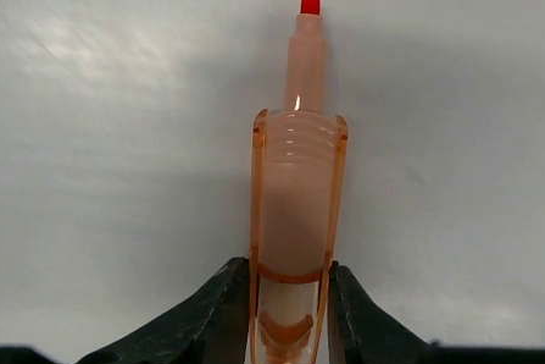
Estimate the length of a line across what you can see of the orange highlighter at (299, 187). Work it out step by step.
True size ≈ 2.7 cm
Edge pixels: (252, 185), (341, 189)
Size in pixels = √((341 - 252)² + (189 - 185)²) = 89 px
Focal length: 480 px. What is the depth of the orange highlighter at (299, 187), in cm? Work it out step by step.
Distance = focal length × true size / size in pixels = 480 × 2.7 / 89 = 14.6 cm
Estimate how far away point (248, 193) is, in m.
0.154
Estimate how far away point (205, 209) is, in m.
0.153
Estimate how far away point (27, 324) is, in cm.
15.4
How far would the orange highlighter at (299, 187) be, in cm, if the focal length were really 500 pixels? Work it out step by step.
Distance = focal length × true size / size in pixels = 500 × 2.7 / 89 = 15.2 cm
